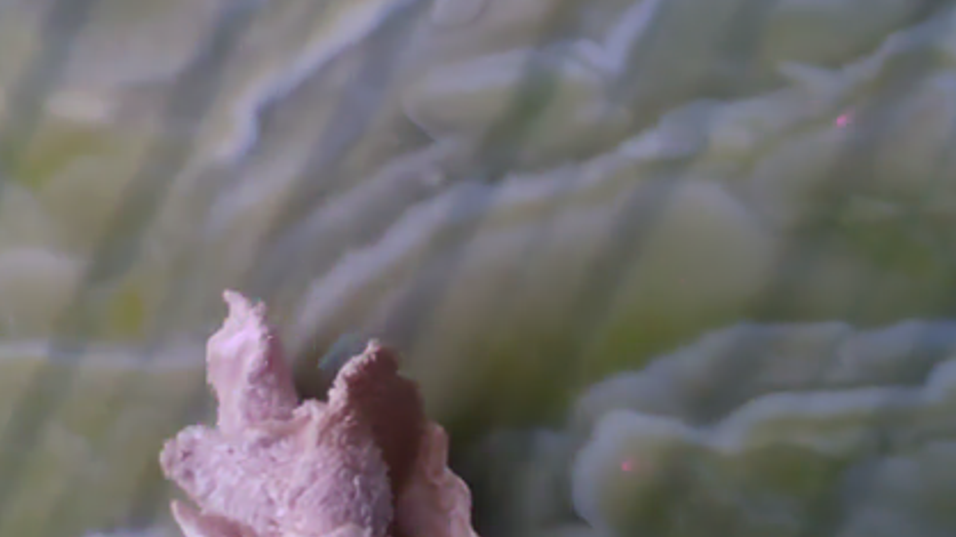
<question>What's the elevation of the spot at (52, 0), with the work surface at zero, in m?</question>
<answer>0.000 m</answer>
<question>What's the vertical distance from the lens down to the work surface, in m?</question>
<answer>0.273 m</answer>
